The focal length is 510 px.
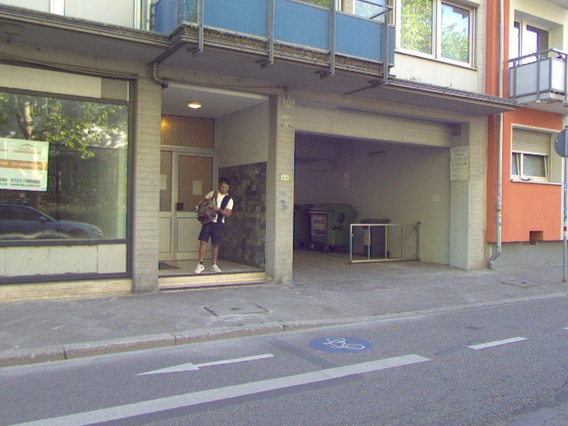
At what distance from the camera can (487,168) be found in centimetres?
1237

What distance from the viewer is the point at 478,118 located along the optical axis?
12358 millimetres

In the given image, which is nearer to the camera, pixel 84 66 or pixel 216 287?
pixel 84 66

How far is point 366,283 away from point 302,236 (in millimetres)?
7017

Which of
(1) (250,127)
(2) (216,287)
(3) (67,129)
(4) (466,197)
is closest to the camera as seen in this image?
(2) (216,287)

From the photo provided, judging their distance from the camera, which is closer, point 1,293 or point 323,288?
point 1,293

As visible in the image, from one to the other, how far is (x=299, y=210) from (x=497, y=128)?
21.5 ft

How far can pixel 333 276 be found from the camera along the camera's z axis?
10.1m

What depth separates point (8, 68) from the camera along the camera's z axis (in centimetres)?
719

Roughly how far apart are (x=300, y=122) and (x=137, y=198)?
3797 mm

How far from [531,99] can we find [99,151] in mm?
9937

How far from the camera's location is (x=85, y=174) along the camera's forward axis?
11216 millimetres

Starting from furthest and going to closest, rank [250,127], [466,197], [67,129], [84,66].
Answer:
1. [466,197]
2. [67,129]
3. [250,127]
4. [84,66]

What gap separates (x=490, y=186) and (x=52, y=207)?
13044 millimetres

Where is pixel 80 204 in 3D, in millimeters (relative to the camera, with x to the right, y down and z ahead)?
(-4649, -186, 11627)

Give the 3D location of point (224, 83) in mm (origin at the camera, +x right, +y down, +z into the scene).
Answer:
(-1034, -2173, 8896)

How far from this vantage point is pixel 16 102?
8.12 m

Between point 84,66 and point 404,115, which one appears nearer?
point 84,66

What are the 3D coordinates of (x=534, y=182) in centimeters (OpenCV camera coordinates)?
(643, -75, 1331)

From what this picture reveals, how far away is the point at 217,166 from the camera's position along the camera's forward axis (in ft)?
37.2

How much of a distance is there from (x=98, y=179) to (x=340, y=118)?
16.6ft

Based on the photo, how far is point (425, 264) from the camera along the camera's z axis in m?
11.9

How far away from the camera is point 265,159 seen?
9567 mm
